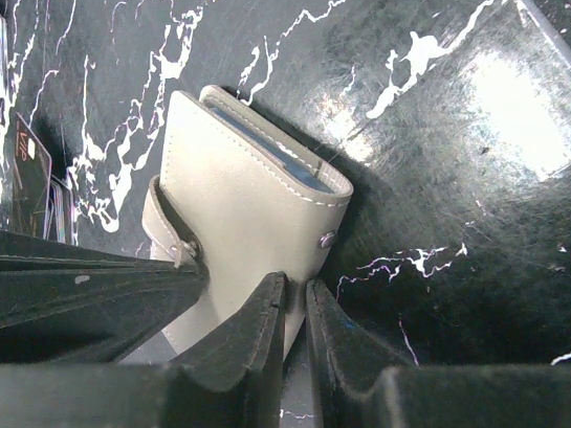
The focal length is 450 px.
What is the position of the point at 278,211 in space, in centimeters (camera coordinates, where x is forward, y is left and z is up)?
(13.7, 0.2, 0.1)

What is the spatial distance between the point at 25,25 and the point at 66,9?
58 millimetres

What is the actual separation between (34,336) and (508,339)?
0.132 metres

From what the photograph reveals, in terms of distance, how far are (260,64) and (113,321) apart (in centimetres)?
9.8

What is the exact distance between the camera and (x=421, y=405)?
3.1cm

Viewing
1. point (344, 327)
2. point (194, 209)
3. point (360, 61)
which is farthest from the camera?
point (194, 209)

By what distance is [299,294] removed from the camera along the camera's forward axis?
14.5cm

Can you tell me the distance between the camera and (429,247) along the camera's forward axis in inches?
4.77

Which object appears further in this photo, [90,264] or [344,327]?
[90,264]

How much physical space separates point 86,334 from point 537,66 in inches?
5.78

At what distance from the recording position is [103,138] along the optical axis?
23.7 cm

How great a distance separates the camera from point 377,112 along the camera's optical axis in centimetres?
12.5

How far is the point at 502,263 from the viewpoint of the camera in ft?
0.354

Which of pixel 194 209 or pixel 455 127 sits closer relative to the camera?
pixel 455 127

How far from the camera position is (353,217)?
0.448 feet

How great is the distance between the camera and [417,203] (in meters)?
0.121

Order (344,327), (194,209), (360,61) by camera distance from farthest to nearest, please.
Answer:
(194,209)
(360,61)
(344,327)

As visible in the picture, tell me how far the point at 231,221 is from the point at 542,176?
0.095 meters

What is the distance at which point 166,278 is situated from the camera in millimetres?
158

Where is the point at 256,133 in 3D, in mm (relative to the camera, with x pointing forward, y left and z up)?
(148, 9, 26)

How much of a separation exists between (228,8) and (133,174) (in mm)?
99

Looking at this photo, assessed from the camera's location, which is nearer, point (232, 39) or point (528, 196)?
point (528, 196)

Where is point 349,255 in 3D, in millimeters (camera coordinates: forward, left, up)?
(140, -20, -13)
